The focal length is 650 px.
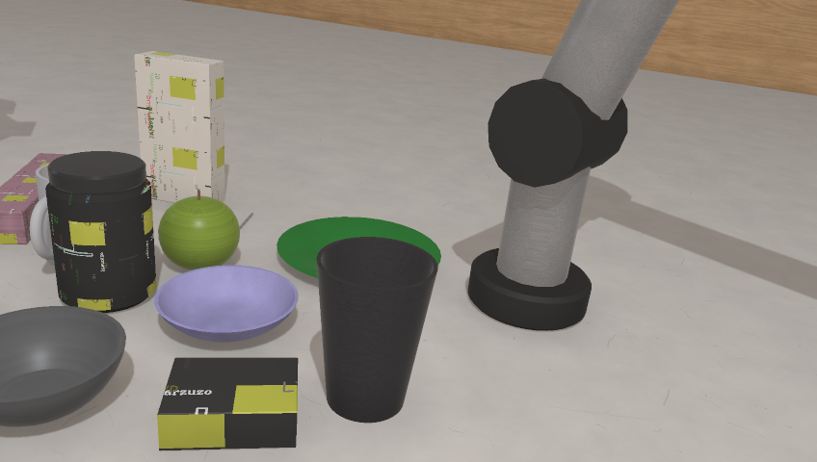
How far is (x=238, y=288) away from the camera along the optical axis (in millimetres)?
598

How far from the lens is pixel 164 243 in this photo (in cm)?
61.5

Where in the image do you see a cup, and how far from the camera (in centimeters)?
[372,322], 41.7 centimeters

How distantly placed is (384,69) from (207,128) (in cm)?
123.1

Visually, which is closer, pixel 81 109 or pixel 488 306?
pixel 488 306

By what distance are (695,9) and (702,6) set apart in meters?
0.027

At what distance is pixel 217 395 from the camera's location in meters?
0.425

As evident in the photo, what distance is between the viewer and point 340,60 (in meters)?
2.010

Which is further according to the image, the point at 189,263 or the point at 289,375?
the point at 189,263

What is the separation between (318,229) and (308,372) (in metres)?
0.260

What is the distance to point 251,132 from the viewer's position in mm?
1138

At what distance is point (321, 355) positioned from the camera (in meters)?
0.530

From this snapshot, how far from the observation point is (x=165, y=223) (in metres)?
0.614

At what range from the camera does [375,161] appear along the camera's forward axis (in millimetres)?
1051

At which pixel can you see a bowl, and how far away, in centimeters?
[226, 302], 58.5 centimeters

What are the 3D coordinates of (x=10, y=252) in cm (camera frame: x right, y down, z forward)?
(-39.3, 2.1, 64.0)

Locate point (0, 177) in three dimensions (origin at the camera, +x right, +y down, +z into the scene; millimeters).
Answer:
(-516, -68, 822)

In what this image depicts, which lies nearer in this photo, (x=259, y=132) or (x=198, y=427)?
(x=198, y=427)

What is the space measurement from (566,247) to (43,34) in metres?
1.874
